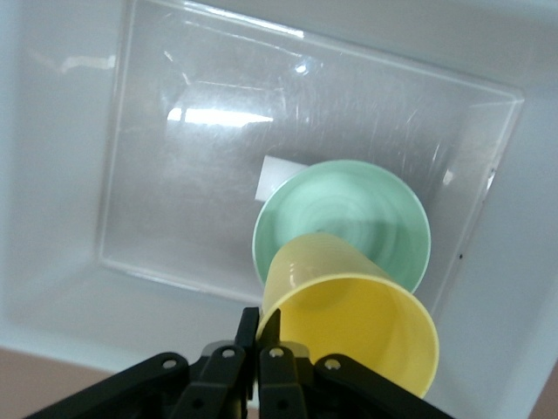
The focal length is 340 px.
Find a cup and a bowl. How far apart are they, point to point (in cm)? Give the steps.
Cup: at (357, 319), depth ≈ 20.0 cm
Bowl: at (336, 214), depth ≈ 27.5 cm
Offset in the image plane ≈ 6.2 cm
Depth offset = 27.5 − 20.0 = 7.5 cm
Straight-line distance = √(offset in the image plane² + depth offset²) = √(6.2² + 7.5²) = 9.7 cm
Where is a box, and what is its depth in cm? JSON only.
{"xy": [52, 288], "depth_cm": 24.2}
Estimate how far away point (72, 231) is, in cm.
25.8
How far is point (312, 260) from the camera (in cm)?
15.8
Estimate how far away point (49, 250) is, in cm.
23.8
